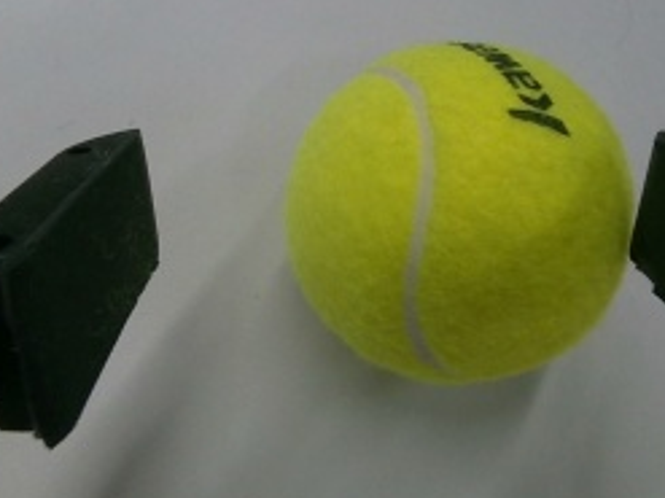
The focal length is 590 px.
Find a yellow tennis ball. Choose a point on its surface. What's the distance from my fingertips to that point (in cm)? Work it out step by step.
Where the fingertips would meet: at (383, 187), depth ~ 10.8 cm
Yellow tennis ball: at (453, 214), depth ~ 8.8 cm
Forward = object depth - fingertip depth = 8.8 - 10.8 = -2.0 cm
Right of the fingertips ~ 1.0 cm
Down from the fingertips ~ 0.5 cm
Straight-line distance = sqrt(forward**2 + right**2 + down**2) = sqrt((-2.0)**2 + 1.0**2 + 0.5**2) = 2.3 cm
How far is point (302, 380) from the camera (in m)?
0.13
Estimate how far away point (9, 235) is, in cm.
6.7
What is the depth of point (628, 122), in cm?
18.4
